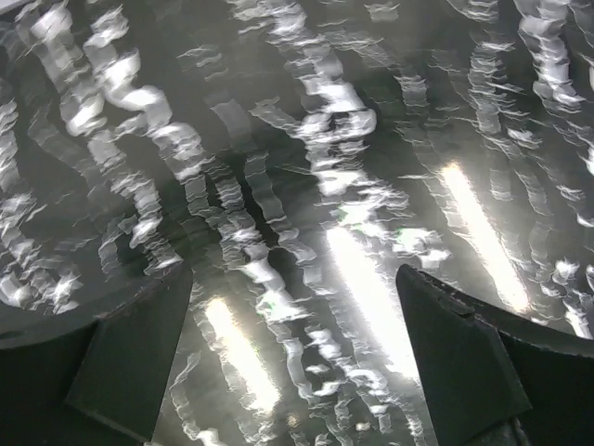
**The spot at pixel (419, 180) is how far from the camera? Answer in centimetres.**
roughly 32 cm

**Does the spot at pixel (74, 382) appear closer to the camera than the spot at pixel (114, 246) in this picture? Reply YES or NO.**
YES

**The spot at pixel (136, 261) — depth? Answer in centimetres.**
roughly 30 cm

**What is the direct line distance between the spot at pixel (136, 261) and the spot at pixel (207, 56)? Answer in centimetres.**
roughly 18 cm

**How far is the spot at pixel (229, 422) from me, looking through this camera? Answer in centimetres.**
roughly 31 cm

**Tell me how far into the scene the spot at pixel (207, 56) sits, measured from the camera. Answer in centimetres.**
roughly 30 cm

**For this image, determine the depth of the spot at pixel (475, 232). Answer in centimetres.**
roughly 32 cm

